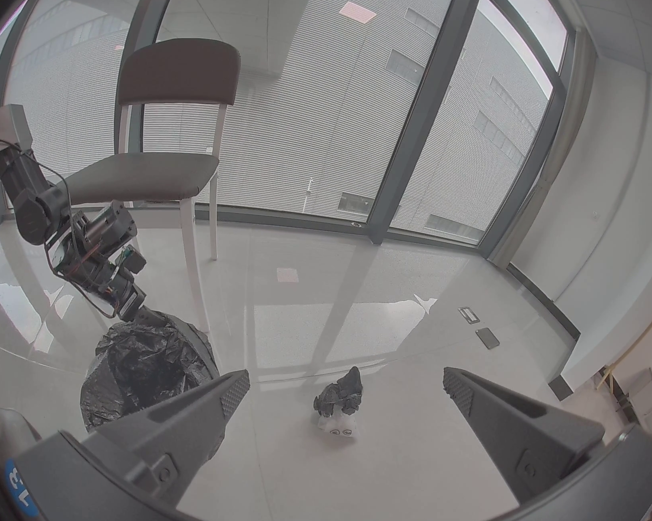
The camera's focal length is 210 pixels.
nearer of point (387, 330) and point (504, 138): point (387, 330)
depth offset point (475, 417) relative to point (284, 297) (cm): -73.1
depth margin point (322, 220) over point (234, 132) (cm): 36.4
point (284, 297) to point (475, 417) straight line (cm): 76.7
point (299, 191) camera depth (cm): 121.3
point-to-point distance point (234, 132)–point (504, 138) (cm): 201.0
